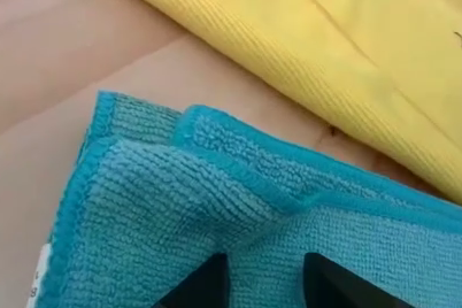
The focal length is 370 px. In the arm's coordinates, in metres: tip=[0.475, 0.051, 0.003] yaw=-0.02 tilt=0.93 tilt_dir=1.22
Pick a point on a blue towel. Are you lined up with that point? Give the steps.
Blue towel: pixel (259, 237)
Going straight down, the gripper lands at: (261, 270)
Offset right in the picture ≈ -0.001 m
Offset up in the picture ≈ 0.009 m
Picture right, in the arm's axes = (cos(yaw), sin(yaw)) = (cos(-0.02), sin(-0.02)) = (1.000, -0.020)
Picture up, in the arm's axes = (-sin(yaw), cos(yaw)) = (0.020, 1.000)
Move = offset right × picture right + offset up × picture up = -0.001 × (1.000, -0.020) + 0.009 × (0.020, 1.000) = (-0.001, 0.009) m
Goal = tip + move = (0.475, 0.051) + (-0.001, 0.009) = (0.474, 0.060) m
Length of the move = √((-0.001)² + 0.009²) = 0.009 m
Lined up (within 0.02 m)? 0.009 < 0.02, so yes
